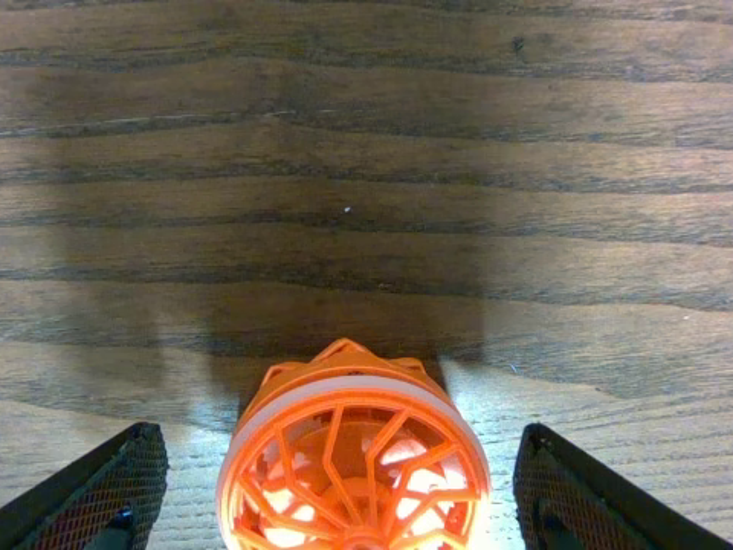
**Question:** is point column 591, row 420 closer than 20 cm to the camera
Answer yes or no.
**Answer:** Yes

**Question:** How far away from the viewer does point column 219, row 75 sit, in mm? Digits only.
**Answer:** 95

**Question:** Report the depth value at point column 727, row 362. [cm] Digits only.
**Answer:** 12.2

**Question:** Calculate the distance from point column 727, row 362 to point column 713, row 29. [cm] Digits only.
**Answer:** 7.4

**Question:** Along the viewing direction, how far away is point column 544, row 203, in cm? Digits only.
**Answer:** 10.8

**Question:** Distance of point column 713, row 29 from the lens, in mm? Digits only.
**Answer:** 104

